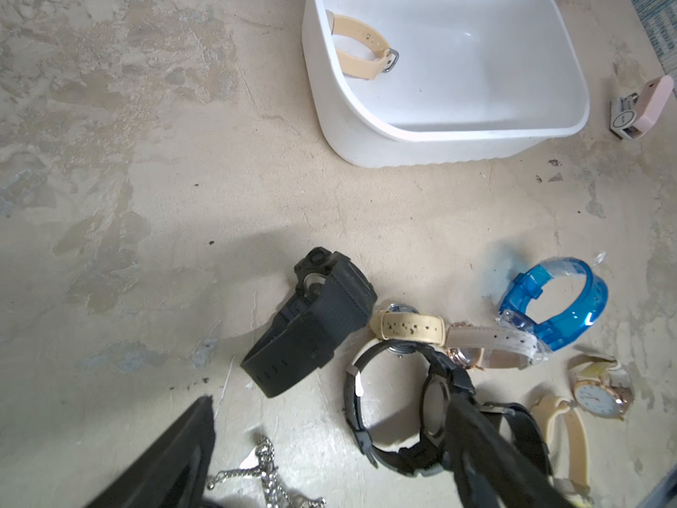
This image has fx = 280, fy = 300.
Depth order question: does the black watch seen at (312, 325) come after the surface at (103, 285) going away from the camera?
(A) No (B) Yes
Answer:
A
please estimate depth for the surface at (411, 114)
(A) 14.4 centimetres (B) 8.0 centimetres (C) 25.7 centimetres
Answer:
C
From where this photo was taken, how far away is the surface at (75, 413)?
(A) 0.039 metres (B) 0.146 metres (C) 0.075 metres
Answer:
B
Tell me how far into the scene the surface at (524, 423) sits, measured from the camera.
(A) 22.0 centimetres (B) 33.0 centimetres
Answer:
A
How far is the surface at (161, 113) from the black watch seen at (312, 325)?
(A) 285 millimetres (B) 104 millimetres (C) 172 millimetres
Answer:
C
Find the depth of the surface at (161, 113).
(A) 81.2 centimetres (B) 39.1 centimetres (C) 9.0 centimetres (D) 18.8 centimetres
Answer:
D
